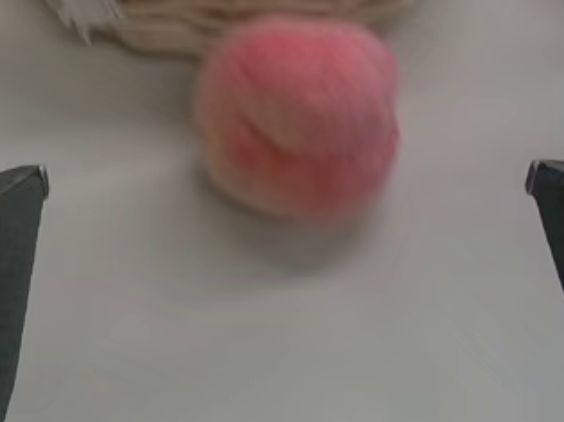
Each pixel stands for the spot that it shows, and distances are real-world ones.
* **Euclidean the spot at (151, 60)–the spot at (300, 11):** 6 cm
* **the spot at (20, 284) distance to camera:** 9 cm
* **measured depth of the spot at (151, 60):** 27 cm
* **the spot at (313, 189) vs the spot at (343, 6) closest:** the spot at (313, 189)
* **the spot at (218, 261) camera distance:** 22 cm
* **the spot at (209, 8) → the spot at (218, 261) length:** 8 cm
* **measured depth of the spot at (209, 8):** 23 cm
